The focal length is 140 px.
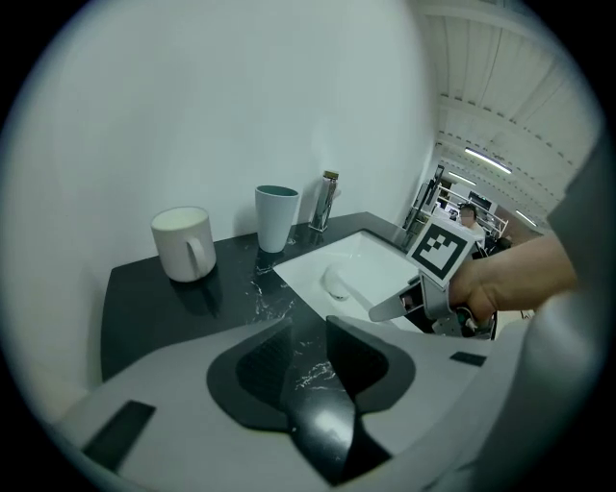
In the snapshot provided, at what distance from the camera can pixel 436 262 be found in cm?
15.5

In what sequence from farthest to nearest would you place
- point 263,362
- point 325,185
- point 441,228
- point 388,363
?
point 325,185 > point 441,228 > point 263,362 > point 388,363

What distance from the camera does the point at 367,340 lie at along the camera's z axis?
65 millimetres

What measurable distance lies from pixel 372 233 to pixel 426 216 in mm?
4225

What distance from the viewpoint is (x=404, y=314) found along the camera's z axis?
19.2 cm

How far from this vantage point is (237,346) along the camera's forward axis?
64mm

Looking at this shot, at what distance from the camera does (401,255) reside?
0.489 meters

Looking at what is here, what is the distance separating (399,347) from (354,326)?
32 mm

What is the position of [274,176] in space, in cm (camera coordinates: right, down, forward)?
(-8.8, -17.9, 34.1)

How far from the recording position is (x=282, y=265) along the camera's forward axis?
0.315 metres

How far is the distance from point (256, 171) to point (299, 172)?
0.134m

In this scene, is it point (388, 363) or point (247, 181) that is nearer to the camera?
point (388, 363)

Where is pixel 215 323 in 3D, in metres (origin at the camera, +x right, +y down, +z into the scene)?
(-0.135, 0.109, 0.172)

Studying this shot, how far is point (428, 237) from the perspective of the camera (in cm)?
17.2

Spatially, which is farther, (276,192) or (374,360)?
(276,192)

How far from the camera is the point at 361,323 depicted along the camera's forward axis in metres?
0.085

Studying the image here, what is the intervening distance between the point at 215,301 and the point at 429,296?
31.2cm

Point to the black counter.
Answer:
[172,307]
